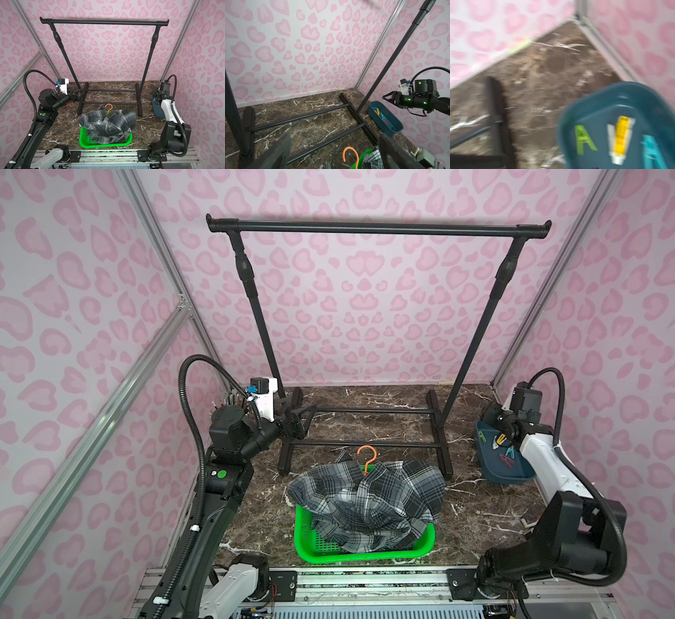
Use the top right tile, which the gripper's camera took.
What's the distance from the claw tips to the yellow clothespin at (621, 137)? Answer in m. 0.18 metres.
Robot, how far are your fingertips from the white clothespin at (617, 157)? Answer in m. 0.19 metres.
